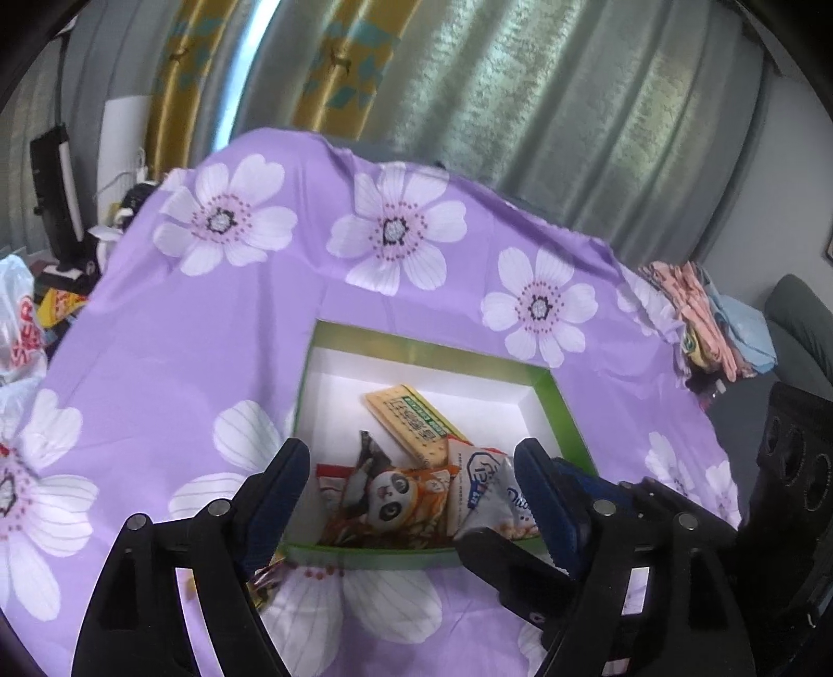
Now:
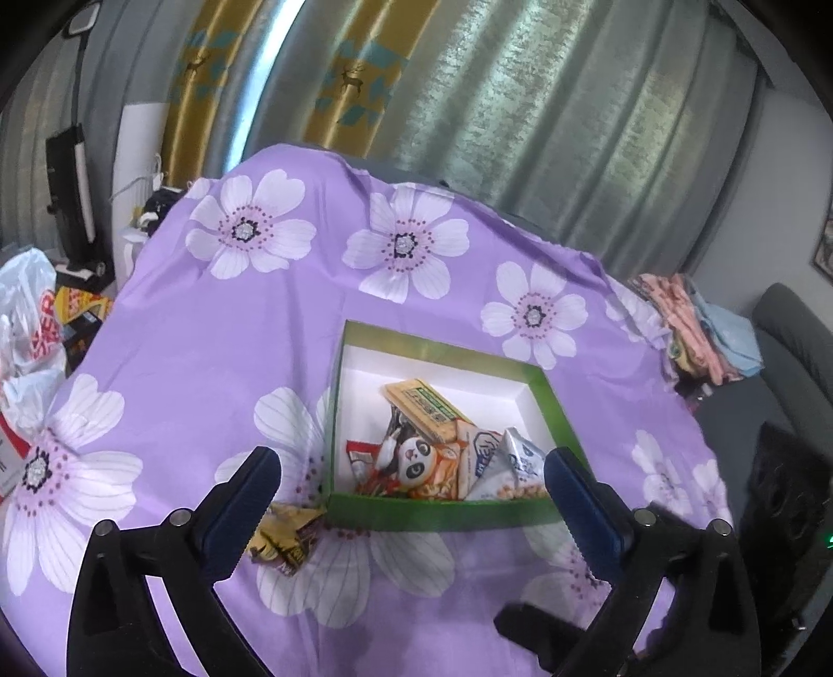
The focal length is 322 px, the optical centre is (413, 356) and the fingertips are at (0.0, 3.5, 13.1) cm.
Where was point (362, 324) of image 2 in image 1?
[337, 324]
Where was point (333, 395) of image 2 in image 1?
[294, 413]
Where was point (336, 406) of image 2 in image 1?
[295, 429]
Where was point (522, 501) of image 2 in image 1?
[524, 541]
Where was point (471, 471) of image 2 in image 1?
[464, 502]
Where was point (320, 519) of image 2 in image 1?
[280, 564]
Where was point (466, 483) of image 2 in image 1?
[456, 517]
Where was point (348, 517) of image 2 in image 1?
[315, 558]
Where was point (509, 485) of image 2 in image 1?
[508, 523]
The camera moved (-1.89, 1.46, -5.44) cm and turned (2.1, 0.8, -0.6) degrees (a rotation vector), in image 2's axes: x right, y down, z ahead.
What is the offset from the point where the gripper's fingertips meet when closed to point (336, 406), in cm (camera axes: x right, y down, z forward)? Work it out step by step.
Match in image 1: (295, 429)
Lens distortion: too large to triangulate
Estimated depth ≈ 24.9 cm
Right of the camera ≈ -6.2 cm
Down from the camera ≈ 4.1 cm
Offset = (right, down, depth) - fingertips = (-6.2, 4.1, 24.9) - (0.0, 3.5, 13.1) = (-6.2, 0.6, 11.8) cm
Between the fingers? no
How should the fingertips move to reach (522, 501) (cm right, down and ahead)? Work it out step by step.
Match in image 1: (524, 541)
Lens distortion: too large to triangulate
Estimated depth ≈ 23.4 cm
Right of the camera ≈ 9.0 cm
Down from the camera ≈ 12.0 cm
Offset = (right, down, depth) - fingertips = (9.0, 12.0, 23.4) - (0.0, 3.5, 13.1) = (9.0, 8.5, 10.3) cm
Between the fingers? no
